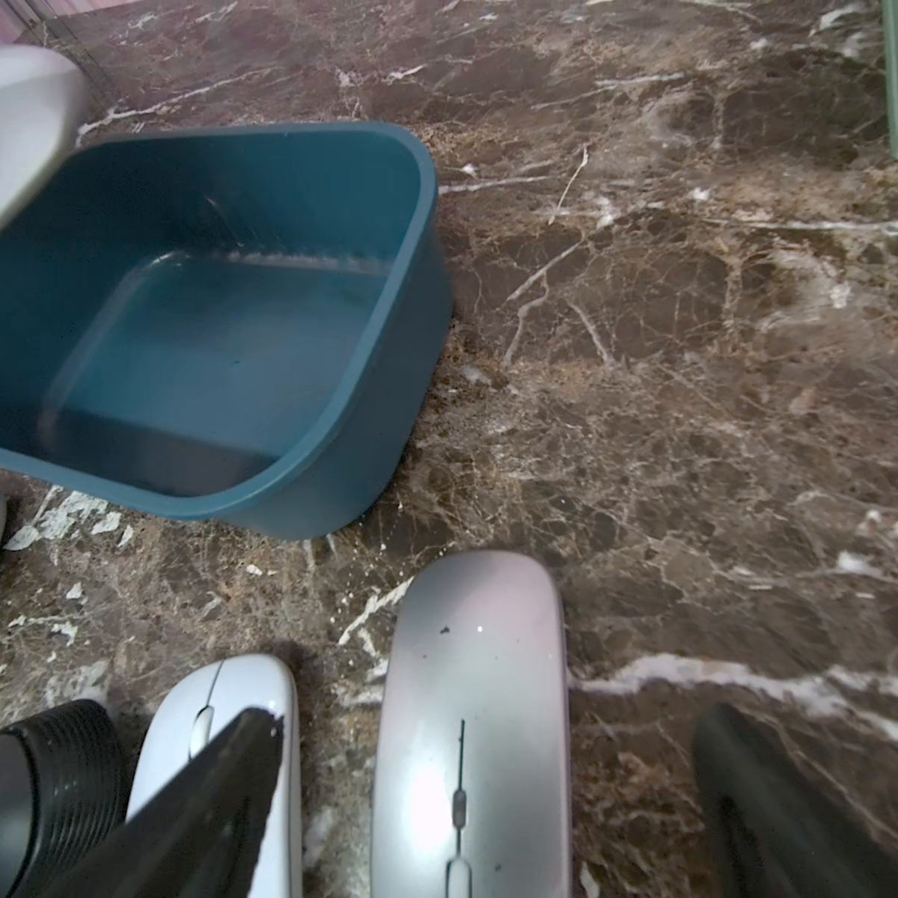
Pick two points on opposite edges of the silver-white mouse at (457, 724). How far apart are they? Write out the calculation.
Real span ≈ 5.6 cm
Endpoints: (380, 724), (567, 724)
Span in the image = 567 - 380 = 187 px
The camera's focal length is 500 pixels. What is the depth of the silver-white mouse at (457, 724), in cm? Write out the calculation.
Distance from the camera = focal length * real span / span in the image = 500 * 5.6 / 187 = 15.0 cm
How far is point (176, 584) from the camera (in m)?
0.218
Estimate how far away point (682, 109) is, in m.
0.263
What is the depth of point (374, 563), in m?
0.200
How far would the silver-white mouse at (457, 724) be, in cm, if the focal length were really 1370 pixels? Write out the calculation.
Distance from the camera = focal length * real span / span in the image = 1370 * 5.6 / 187 = 41.0 cm
